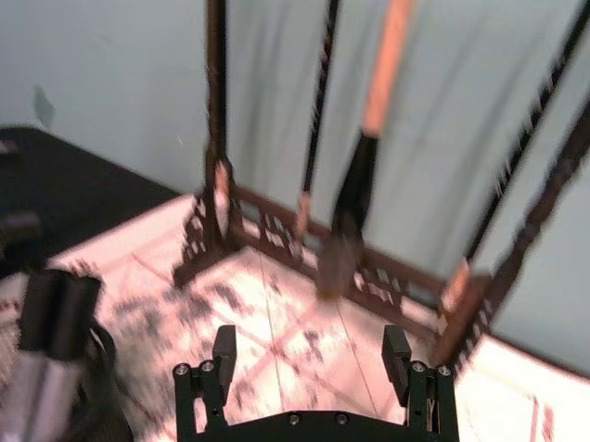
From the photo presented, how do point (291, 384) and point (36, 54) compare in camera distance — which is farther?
point (36, 54)

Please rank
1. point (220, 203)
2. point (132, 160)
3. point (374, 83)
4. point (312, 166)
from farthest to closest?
1. point (132, 160)
2. point (220, 203)
3. point (312, 166)
4. point (374, 83)

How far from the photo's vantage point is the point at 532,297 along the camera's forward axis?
339mm

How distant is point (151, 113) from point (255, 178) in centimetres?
18.0

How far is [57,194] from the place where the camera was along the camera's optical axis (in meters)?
0.476

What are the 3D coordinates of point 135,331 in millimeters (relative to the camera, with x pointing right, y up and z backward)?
(-140, -97, -318)

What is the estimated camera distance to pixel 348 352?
0.325 m

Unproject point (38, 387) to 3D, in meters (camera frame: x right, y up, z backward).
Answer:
(-0.136, -0.089, -0.191)

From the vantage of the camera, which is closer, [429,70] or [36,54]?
[429,70]

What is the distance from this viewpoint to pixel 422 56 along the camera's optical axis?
0.310 m

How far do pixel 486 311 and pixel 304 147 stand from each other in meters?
0.243

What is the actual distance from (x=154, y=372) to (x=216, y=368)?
0.604 feet

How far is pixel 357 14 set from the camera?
1.050ft

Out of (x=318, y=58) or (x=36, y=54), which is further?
(x=36, y=54)

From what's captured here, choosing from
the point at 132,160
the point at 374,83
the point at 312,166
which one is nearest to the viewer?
the point at 374,83

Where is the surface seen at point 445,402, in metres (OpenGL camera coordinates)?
(0.051, -0.062, -0.123)

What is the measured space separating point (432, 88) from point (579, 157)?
16.0 centimetres

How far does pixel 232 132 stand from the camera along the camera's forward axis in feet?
1.453

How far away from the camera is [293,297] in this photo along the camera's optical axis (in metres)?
0.373

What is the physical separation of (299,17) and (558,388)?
40.4cm

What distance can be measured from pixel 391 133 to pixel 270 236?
151mm

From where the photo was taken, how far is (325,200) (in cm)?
41.9

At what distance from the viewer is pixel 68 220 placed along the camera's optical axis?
1.419 ft
